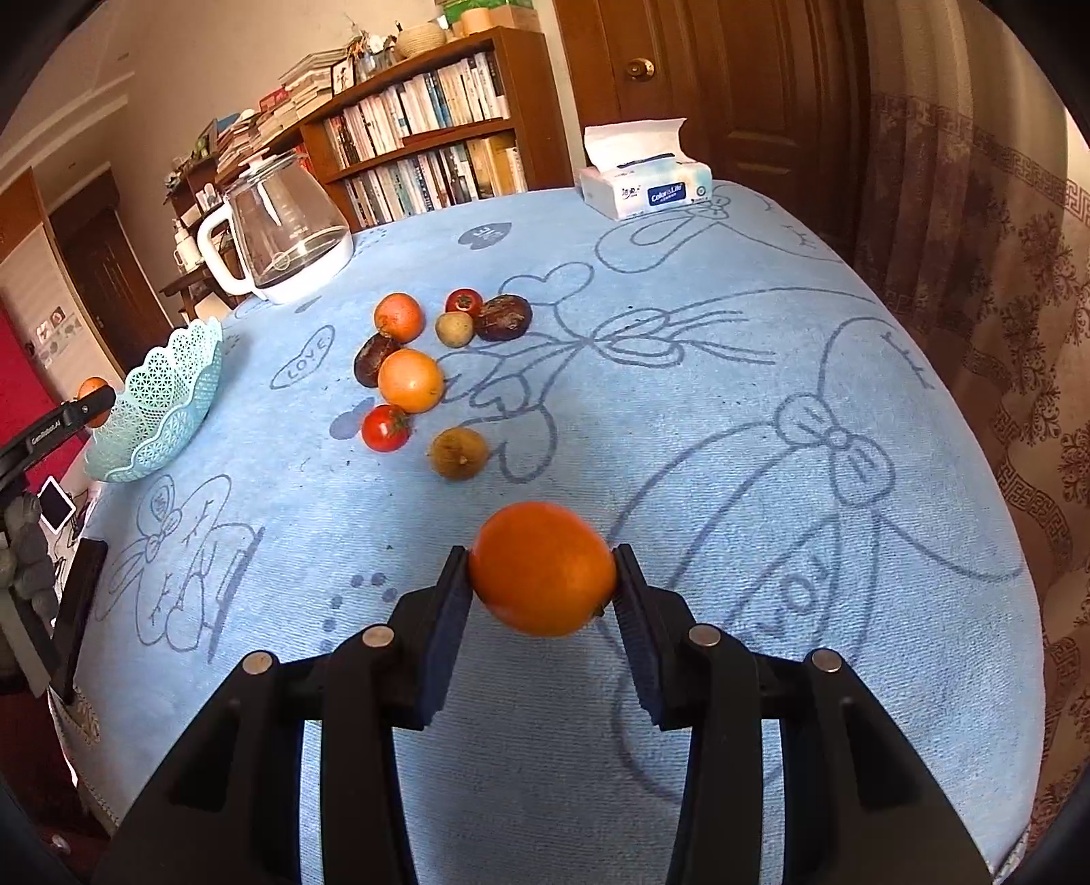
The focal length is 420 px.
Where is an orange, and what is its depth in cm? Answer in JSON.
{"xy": [543, 570], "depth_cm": 10.0}
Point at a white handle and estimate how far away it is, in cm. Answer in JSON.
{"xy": [236, 287], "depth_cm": 44.2}
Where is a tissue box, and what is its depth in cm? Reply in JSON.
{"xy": [641, 173], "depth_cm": 35.9}
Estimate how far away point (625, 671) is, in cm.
13.3
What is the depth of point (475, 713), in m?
0.129
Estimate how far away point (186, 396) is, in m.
0.342
